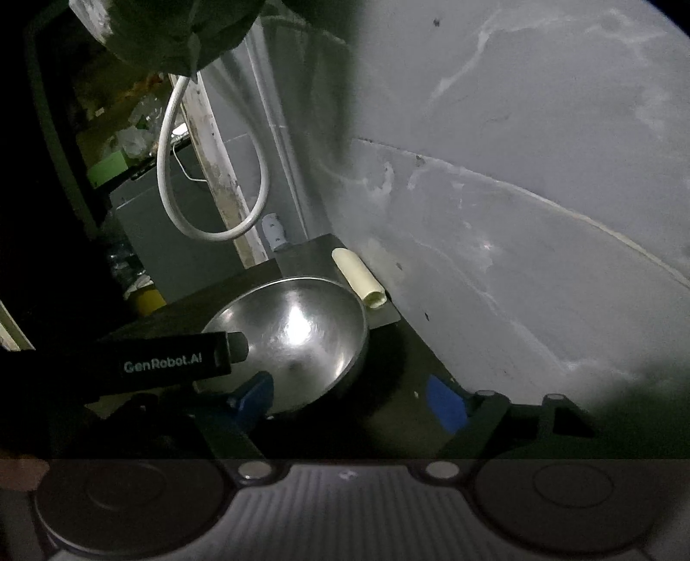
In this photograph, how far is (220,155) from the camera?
51.3 cm

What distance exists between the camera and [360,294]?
0.903 ft

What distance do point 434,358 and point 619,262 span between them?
169 mm

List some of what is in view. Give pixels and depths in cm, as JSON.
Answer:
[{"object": "grey wall", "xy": [517, 215], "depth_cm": 9.9}, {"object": "cream tube", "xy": [357, 276], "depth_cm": 28.7}]

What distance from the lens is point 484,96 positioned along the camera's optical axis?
84mm

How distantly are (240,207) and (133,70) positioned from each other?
146.6 cm

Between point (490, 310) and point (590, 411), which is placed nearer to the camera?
point (590, 411)

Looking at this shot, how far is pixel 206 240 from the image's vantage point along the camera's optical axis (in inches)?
18.74

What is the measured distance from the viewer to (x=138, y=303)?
135.9 cm

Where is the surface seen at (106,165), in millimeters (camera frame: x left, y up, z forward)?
(1274, 714, 1214)

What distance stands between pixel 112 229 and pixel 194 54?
1.524 m

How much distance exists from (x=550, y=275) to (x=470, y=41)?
8.4 cm

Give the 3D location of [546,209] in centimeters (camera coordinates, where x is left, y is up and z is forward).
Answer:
(-6.2, 2.9, 8.5)

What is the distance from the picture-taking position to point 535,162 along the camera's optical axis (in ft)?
0.261

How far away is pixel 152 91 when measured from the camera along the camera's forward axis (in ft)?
3.896

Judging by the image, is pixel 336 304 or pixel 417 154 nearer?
pixel 417 154

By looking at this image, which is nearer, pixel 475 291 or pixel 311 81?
pixel 475 291

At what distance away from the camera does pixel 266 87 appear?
404 mm
